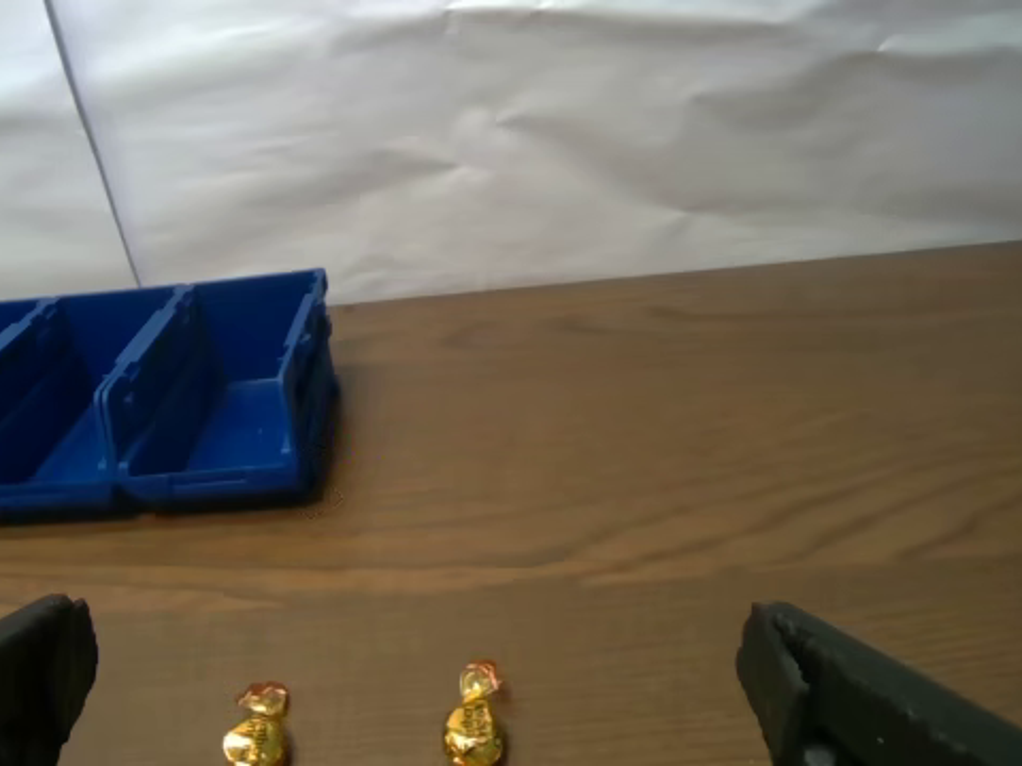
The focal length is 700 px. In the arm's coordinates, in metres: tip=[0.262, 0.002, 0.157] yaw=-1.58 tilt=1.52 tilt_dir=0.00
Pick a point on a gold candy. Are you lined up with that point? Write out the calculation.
Gold candy: at (473, 726)
Spot straight below the gripper: below the image
Error right in the image ≈ -0.003 m
Error up in the image ≈ 0.085 m
Image right, in the arm's axes = (cos(yaw), sin(yaw)) = (cos(-1.58), sin(-1.58)) = (-0.009, -1.000)
Image up, in the arm's axes = (-sin(yaw), cos(yaw)) = (1.000, -0.009)
Move = error right * image right + error up * image up = -0.003 * (-0.009, -1.000) + 0.085 * (1.000, -0.009) = (0.085, 0.002) m
Target = tip + move = (0.262, 0.002) + (0.085, 0.002) = (0.347, 0.004) m
Distance to move = sqrt(0.085^2 + 0.002^2) = 0.085 m
Lined up (within 0.02 m)? 0.085 >= 0.02, so no
